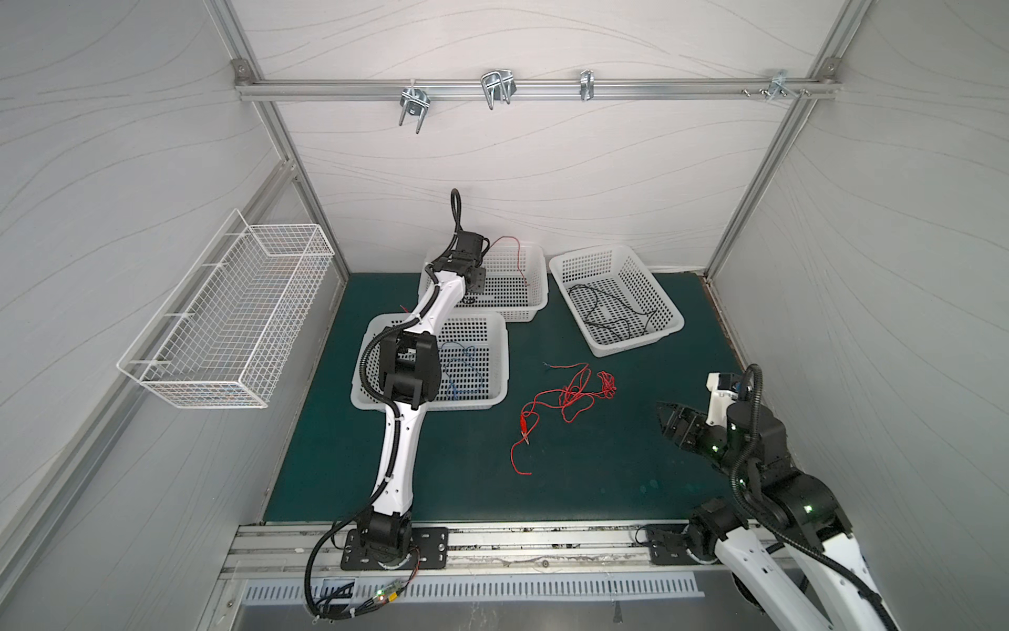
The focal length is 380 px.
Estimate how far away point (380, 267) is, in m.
1.254
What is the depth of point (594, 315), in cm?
113.8
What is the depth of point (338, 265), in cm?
121.2
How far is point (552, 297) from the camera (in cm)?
108.0
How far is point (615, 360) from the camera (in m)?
1.031
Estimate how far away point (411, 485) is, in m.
0.699
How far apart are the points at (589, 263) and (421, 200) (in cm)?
53.2
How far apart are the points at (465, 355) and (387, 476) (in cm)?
42.8
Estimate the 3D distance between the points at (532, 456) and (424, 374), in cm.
37.7
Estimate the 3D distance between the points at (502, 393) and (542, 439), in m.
0.150
